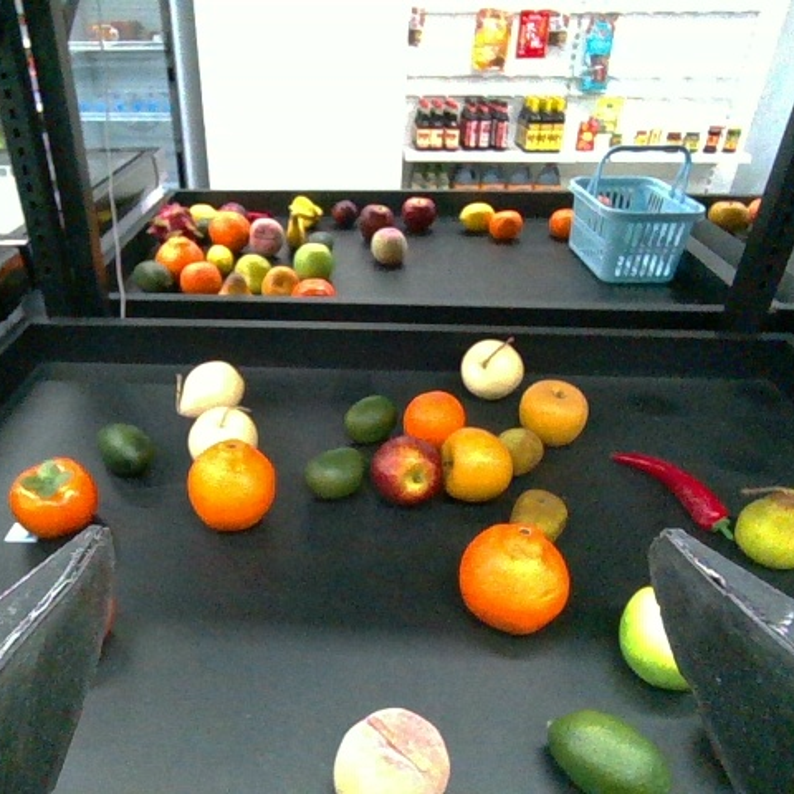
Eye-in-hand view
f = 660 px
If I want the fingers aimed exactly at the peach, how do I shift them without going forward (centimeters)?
right by 4.0 centimeters and down by 36.9 centimeters
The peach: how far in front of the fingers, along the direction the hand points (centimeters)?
about 19.8 centimeters
